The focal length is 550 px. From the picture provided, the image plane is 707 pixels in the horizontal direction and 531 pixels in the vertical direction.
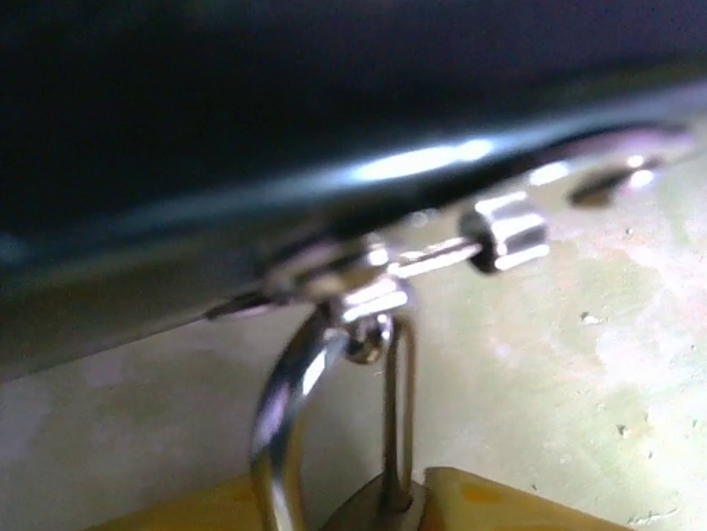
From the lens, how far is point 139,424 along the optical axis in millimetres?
89

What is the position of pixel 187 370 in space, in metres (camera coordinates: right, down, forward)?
(-0.029, 0.018, 0.093)

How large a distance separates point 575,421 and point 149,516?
0.09 m

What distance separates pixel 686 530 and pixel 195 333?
123 millimetres

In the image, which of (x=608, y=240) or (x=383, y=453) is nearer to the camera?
(x=383, y=453)

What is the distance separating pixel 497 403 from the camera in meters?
0.11

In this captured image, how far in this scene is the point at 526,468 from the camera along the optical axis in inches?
4.49

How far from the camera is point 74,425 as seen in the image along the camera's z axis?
85mm

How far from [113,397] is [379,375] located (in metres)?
0.05

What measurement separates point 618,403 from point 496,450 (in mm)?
36

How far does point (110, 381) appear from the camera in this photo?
8.8 centimetres

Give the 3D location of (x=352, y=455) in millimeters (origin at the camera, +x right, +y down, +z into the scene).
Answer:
(0, 36, 101)

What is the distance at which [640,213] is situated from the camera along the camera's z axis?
139 mm

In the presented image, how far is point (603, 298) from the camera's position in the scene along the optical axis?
0.13 m

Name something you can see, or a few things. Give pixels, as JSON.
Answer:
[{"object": "clasp", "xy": [361, 296]}, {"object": "grey shackle", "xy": [279, 428]}]

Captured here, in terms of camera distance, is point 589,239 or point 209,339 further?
point 589,239

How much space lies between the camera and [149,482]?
0.09 meters

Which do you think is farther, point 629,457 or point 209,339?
point 629,457
